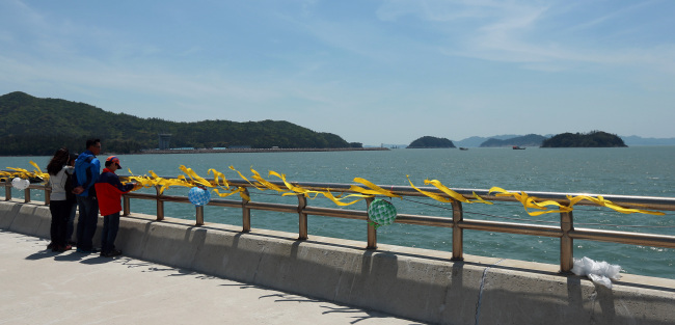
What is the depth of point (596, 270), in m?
4.207
